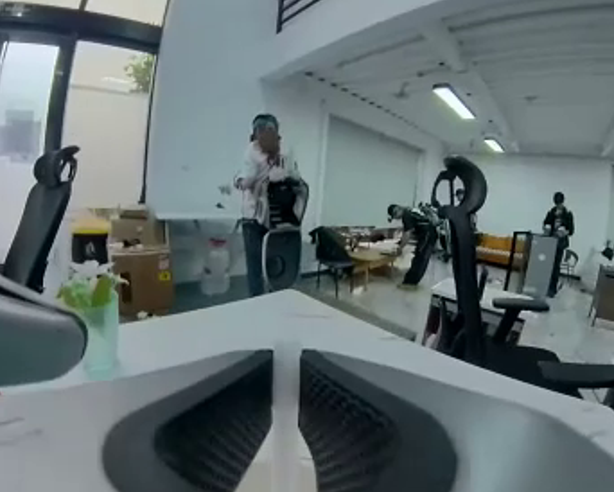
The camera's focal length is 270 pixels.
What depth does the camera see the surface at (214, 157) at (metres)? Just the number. 2.75
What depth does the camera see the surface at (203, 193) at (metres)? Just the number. 2.76
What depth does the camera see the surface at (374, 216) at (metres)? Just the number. 4.87
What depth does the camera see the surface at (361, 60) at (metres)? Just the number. 2.63
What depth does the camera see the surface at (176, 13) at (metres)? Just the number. 2.07
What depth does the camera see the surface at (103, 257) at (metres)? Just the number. 2.17
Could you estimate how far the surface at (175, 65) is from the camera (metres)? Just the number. 2.24
